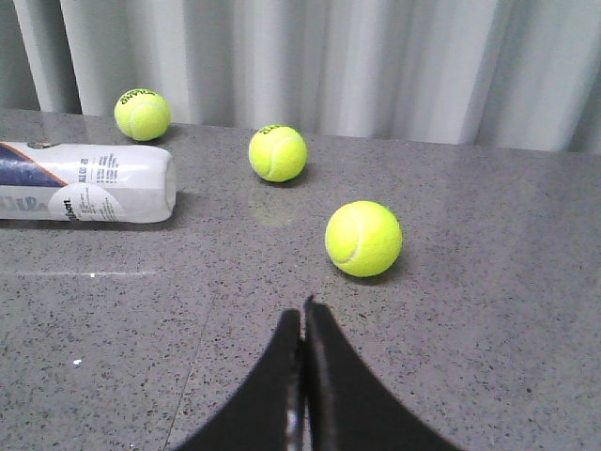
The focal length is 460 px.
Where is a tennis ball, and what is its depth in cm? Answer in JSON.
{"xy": [363, 234], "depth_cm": 37.7}
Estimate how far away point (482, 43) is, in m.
0.600
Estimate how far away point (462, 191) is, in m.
0.555
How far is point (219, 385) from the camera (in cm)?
31.3
